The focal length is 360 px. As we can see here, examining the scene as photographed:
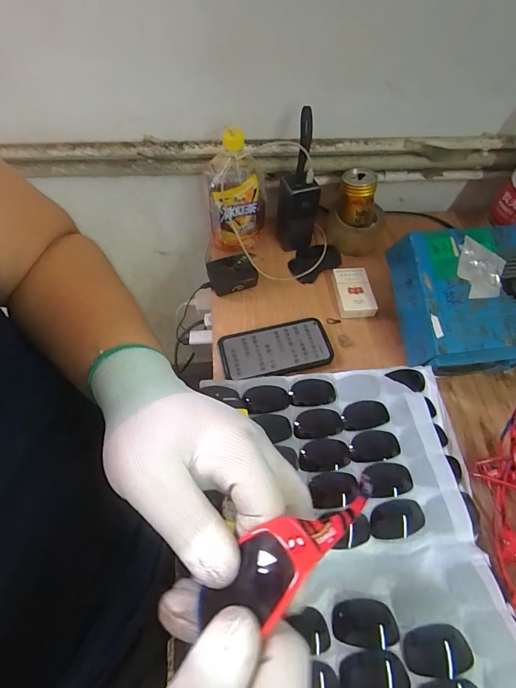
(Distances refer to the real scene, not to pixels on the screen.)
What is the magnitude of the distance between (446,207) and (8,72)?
0.798m

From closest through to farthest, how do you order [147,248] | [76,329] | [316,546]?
[316,546], [76,329], [147,248]

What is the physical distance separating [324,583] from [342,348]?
309mm

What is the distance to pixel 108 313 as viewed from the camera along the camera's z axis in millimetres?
269

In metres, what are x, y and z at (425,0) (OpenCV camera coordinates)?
(0.180, -0.372, 0.358)

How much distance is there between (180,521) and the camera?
0.552ft

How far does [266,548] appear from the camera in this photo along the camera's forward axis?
7.59 inches

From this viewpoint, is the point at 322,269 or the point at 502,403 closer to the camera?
the point at 502,403

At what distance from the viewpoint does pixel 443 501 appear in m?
0.365

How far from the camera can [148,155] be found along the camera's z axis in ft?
1.815

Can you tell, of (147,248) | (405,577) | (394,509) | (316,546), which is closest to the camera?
(316,546)

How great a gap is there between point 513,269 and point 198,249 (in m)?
0.561

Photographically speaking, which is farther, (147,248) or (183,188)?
(147,248)

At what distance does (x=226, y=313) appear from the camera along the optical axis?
1.911 ft

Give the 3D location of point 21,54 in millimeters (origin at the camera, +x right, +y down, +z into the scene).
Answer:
(-303, -372, 449)

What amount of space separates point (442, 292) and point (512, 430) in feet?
0.652

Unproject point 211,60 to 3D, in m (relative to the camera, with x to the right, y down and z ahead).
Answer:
(-0.066, -0.405, 0.490)

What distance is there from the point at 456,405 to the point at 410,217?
15.66 inches

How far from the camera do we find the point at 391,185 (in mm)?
670

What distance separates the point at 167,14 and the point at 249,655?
0.638 m

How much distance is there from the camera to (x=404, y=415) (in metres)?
0.413

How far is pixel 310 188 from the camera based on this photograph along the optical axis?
53.8 centimetres

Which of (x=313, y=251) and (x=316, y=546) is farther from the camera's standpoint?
(x=313, y=251)
